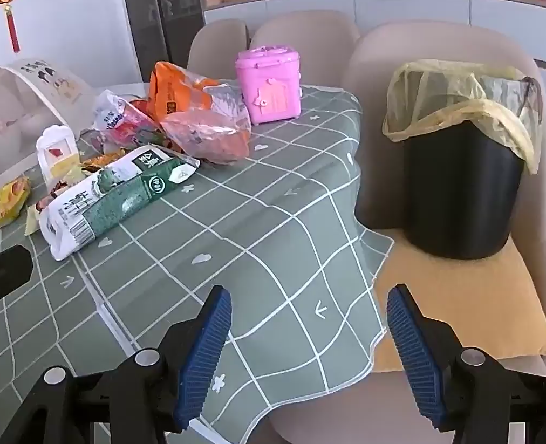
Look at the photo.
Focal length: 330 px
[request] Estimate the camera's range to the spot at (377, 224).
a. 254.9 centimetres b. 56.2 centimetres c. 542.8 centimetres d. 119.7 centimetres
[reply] b
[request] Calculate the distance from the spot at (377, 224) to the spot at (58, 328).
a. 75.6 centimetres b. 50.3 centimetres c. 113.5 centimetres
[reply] b
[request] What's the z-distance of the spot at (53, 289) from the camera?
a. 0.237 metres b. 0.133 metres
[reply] a
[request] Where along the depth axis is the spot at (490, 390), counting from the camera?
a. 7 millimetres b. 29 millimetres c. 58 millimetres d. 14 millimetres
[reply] c
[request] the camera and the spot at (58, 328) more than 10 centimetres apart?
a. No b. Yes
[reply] b
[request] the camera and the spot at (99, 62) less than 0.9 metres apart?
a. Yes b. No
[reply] b
